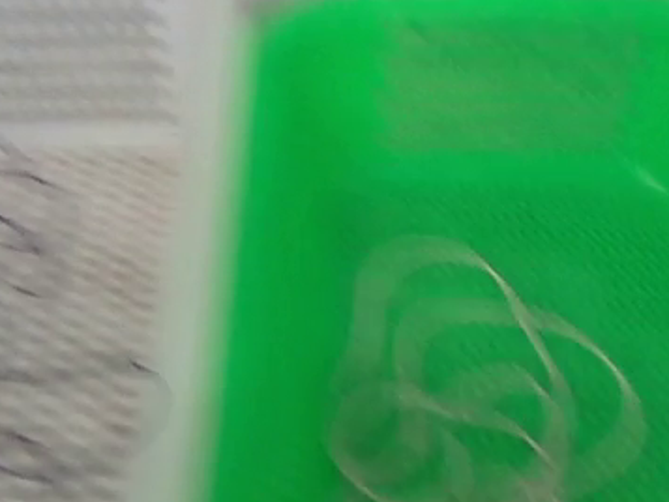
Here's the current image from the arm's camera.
1. how far away is the surface at x=160, y=274 from the camera in this shot
I'd say 35.7 centimeters.
2. What's the range from the camera to the surface at x=214, y=199?
I'd estimate 24.8 centimeters.
3. How far does the surface at x=503, y=306 lie from the point of view of this shot?
34.7 centimeters or so.
4. Tell me how far into the scene the surface at x=341, y=218 sits, measured from the camera.
I'd say 38.4 centimeters.
5. What's the distance to the surface at x=356, y=394 from the camera position?
The surface at x=356, y=394 sits about 31.5 centimeters away.
6. What's the distance from my viewpoint to the surface at x=621, y=103?
Roughly 39.0 centimeters.
7. camera to the surface at x=330, y=12 distance pls
Estimated at 35.7 centimeters.
